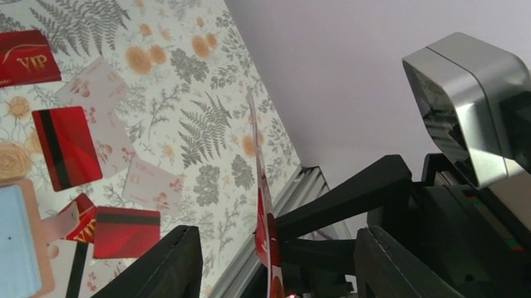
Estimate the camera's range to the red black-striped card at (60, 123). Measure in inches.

Around 14.8 inches.

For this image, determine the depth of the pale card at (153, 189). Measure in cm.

Around 45.1 centimeters.

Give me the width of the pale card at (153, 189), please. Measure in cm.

Around 5.2 centimeters.

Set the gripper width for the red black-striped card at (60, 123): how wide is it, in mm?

Around 50 millimeters.

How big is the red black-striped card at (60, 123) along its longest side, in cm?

Around 8.3 centimeters.

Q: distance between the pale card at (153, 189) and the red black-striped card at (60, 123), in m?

Around 0.135 meters.

